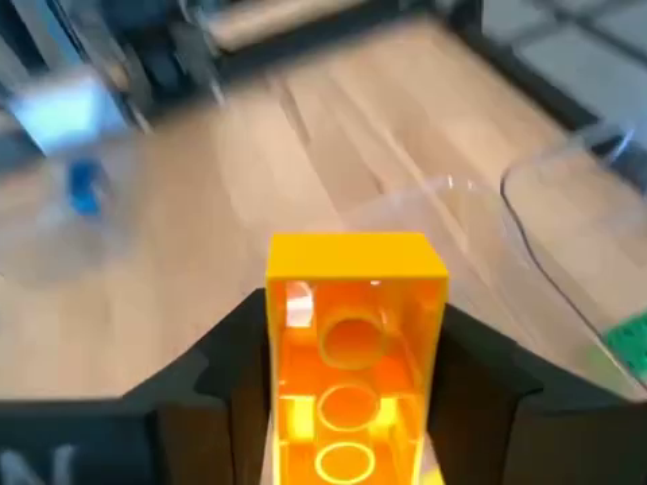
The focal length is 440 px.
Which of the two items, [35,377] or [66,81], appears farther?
[66,81]

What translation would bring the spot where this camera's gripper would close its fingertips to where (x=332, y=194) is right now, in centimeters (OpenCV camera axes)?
(0.5, -6.6, 33.1)

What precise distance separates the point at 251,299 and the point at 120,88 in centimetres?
54.4

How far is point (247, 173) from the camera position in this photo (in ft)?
1.560

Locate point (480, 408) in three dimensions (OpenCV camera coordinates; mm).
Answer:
(23, 25, 67)

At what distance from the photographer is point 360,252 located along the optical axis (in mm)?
89

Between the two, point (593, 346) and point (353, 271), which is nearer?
point (353, 271)

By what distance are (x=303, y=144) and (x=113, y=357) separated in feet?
0.953

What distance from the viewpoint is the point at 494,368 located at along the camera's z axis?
0.068 meters

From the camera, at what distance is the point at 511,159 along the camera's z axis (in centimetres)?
43.3

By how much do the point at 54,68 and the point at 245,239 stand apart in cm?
32.9

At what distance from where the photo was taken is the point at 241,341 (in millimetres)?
76

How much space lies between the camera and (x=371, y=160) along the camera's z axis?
18.11 inches

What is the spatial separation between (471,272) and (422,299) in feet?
1.010

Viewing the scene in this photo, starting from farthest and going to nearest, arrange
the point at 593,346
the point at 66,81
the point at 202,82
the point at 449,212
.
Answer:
the point at 202,82 → the point at 66,81 → the point at 449,212 → the point at 593,346

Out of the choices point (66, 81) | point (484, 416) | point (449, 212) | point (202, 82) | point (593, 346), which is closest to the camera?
point (484, 416)

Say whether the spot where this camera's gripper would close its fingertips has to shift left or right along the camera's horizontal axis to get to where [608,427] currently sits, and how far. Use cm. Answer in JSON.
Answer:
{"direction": "right", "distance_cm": 2.5}

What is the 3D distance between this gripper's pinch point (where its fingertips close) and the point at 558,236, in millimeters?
331

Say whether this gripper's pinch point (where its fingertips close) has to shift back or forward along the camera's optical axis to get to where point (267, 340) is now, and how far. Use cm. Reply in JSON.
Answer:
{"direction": "back", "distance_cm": 2.1}

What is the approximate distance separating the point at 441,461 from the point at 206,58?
590 mm

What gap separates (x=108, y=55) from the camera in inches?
20.17

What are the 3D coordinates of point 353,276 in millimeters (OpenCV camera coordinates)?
(5, 6, 78)

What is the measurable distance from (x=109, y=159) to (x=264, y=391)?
0.522m

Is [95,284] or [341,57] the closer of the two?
[95,284]

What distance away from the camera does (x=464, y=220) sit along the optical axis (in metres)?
0.402

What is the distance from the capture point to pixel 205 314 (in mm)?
378

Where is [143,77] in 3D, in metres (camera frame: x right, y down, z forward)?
(-0.234, -0.215, 0.548)
